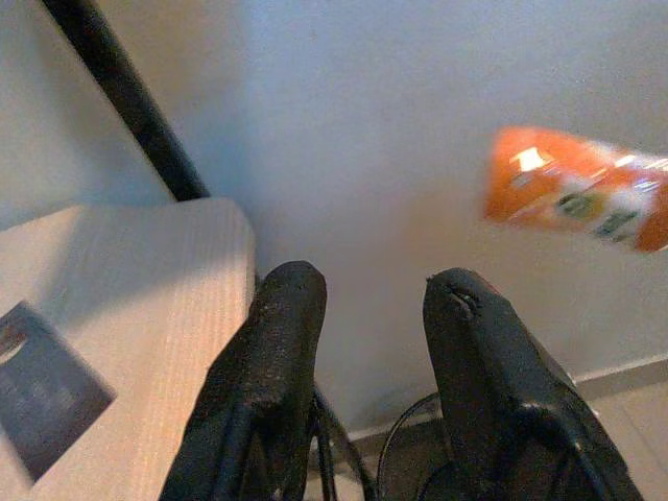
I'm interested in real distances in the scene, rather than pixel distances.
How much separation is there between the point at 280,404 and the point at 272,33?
0.989 ft

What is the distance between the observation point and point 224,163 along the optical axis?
0.360 metres

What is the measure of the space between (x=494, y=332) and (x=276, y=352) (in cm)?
3.6

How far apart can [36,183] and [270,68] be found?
20.1 centimetres

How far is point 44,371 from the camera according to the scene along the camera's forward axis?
24.1 cm

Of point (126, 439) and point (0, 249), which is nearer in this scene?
point (126, 439)

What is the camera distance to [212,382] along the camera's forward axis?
66 millimetres

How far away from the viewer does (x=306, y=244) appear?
1.450ft

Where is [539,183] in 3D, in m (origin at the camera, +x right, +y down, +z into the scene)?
(0.121, -0.040, 0.255)

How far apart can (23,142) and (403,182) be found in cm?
30.7

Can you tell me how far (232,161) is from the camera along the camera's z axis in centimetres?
36.1

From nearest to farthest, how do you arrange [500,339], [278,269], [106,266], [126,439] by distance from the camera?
[500,339], [278,269], [126,439], [106,266]

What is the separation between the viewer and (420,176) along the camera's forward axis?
407 millimetres

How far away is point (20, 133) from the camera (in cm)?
29.9

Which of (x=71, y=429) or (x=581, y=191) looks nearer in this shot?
(x=71, y=429)

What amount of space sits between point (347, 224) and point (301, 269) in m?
0.338

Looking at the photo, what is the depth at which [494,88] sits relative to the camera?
35.9cm

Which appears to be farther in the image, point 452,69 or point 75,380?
point 452,69

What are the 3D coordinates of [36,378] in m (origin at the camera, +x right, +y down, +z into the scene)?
(-0.170, 0.072, 0.238)

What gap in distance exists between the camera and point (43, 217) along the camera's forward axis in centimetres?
35.8

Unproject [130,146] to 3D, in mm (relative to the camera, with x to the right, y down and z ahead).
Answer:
(-155, -77, 319)

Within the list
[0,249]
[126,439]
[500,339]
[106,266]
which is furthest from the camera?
[0,249]

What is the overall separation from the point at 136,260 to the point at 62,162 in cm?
10.5
